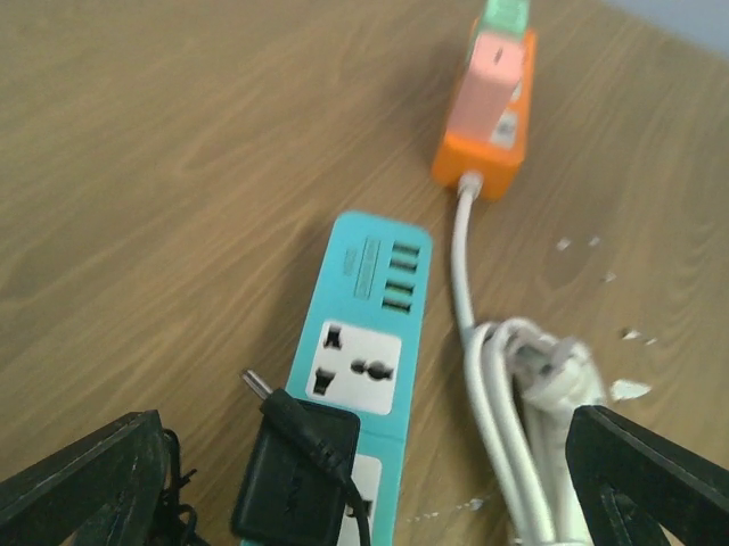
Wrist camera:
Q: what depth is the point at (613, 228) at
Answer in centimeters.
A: Approximately 28.8 cm
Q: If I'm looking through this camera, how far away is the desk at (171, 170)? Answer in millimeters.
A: Approximately 254 mm
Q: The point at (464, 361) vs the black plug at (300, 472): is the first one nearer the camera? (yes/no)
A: No
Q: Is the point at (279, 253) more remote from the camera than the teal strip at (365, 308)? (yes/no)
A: Yes
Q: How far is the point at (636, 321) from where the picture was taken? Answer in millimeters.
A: Approximately 252 mm
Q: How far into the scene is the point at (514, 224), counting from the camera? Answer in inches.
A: Approximately 10.8 in
